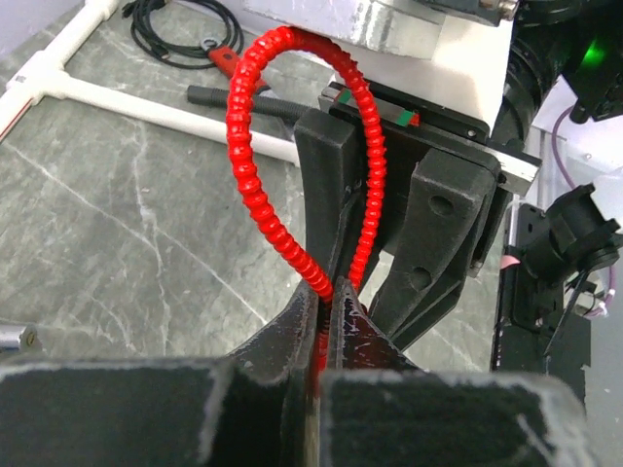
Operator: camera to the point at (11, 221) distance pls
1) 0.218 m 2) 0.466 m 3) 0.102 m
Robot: 2)
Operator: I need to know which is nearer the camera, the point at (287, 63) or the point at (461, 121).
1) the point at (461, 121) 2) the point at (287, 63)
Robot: 1)
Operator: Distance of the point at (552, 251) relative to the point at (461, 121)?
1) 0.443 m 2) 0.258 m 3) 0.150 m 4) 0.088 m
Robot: 1)
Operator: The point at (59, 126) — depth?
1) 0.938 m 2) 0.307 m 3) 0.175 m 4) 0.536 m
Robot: 4)
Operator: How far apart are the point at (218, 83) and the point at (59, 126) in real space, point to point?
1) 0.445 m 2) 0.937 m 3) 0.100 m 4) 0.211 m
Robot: 4)
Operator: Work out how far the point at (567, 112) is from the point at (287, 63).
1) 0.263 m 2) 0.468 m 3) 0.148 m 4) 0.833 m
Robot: 2)
